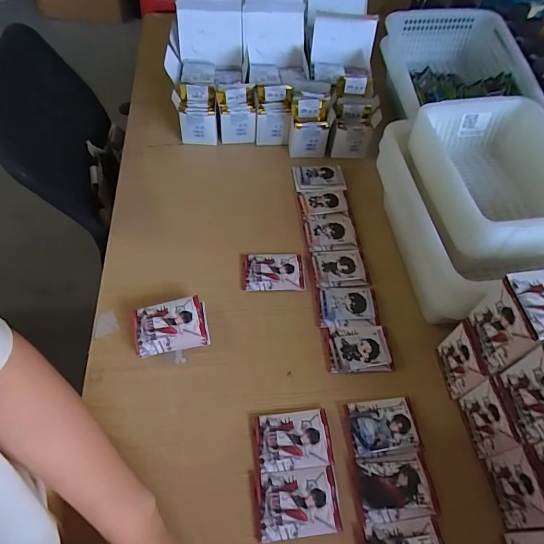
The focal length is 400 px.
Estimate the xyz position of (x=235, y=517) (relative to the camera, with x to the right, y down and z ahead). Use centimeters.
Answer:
(-4.4, 30.2, 49.6)

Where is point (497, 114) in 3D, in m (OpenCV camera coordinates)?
(0.371, -0.259, 0.666)

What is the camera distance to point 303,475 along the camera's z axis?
520 mm

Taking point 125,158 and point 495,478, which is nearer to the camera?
point 495,478

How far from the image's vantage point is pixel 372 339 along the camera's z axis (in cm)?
62.7

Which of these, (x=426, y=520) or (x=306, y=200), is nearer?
(x=426, y=520)

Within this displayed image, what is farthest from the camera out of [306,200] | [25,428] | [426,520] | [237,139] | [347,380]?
[237,139]

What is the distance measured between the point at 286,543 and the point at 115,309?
1.356 feet

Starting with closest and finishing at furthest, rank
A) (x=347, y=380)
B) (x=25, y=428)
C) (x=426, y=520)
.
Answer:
(x=25, y=428) → (x=426, y=520) → (x=347, y=380)

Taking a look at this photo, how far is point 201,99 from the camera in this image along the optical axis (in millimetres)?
851

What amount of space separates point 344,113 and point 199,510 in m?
0.759

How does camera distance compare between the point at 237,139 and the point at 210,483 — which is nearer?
the point at 210,483

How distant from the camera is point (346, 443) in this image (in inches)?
21.75

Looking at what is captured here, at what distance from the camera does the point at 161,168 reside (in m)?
0.900

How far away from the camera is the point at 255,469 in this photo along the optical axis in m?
0.526

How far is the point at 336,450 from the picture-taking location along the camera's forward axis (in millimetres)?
546

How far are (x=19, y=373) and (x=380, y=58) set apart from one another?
3.174 ft

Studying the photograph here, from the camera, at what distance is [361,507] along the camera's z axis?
505 millimetres

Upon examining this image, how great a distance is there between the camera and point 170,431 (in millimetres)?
547

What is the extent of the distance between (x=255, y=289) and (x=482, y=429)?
38.7 cm

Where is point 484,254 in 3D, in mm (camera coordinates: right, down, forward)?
(293, -24, 557)

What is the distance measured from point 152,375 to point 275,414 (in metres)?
0.188

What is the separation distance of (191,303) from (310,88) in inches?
21.67
